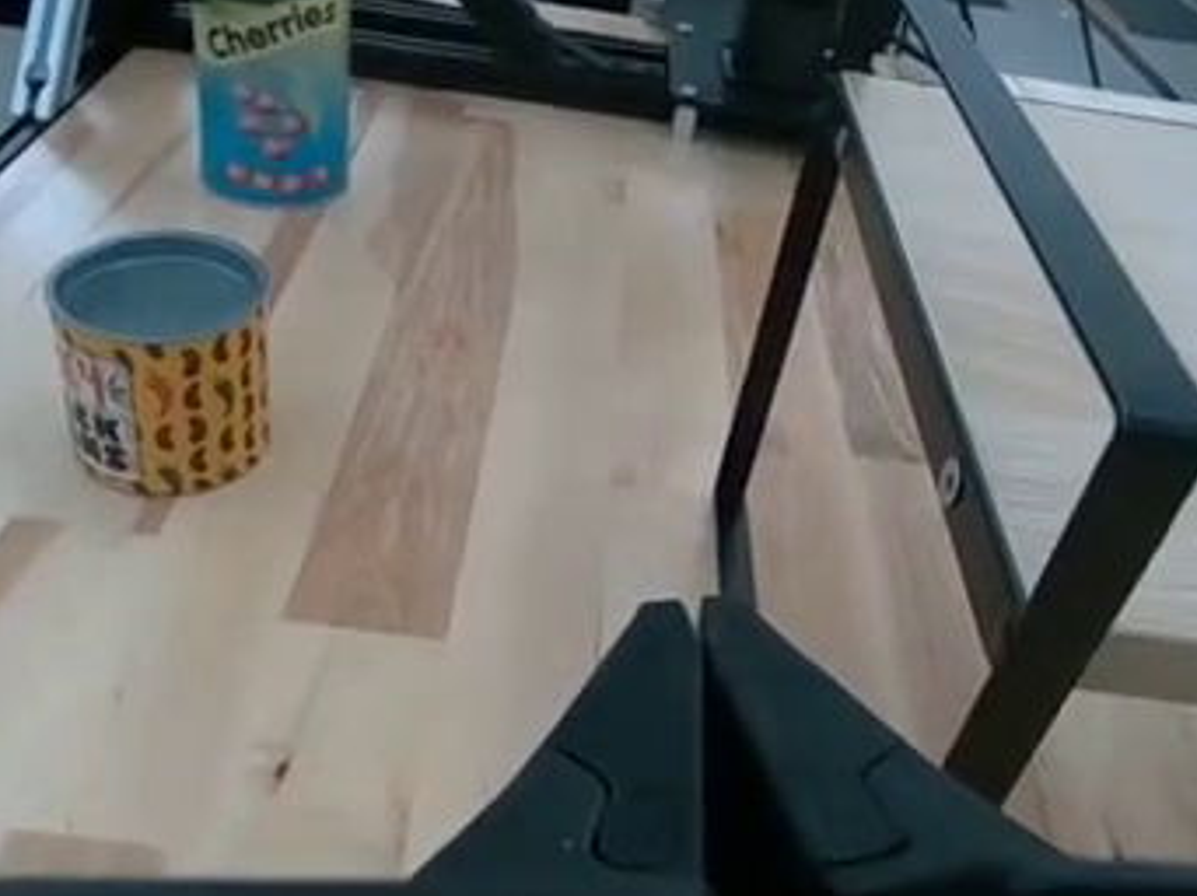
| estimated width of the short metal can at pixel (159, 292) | 0.059 metres |
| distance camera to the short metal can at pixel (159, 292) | 0.363 metres |
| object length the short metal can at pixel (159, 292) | 0.087 metres |
